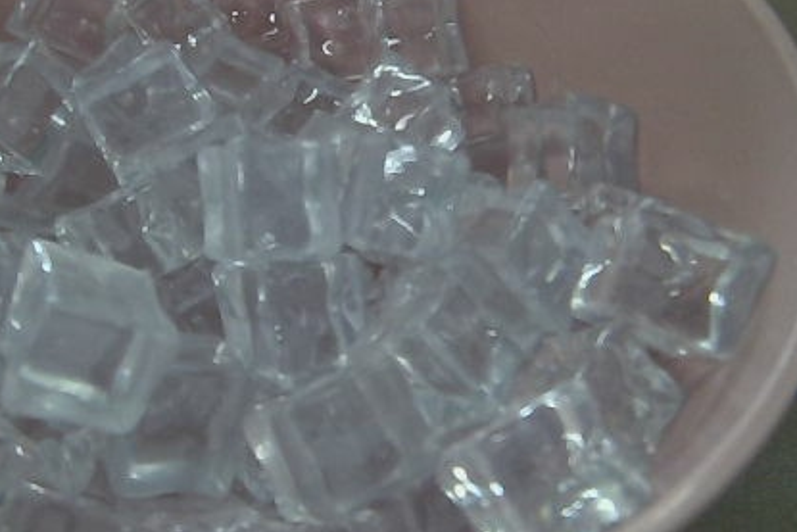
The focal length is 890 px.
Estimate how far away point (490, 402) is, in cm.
13.9
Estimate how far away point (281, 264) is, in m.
0.162
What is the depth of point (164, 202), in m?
0.177
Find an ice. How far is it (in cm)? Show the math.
Position in the image: (87, 344)
Opposite edges: (63, 421), (112, 261)
Span in the image = √((112 − 63)² + (421 − 261)²) = 167 px
Actual span ≈ 2.6 cm
Distance = focal length × actual span ÷ span in the image = 890 × 2.6 ÷ 167 = 13.9 cm
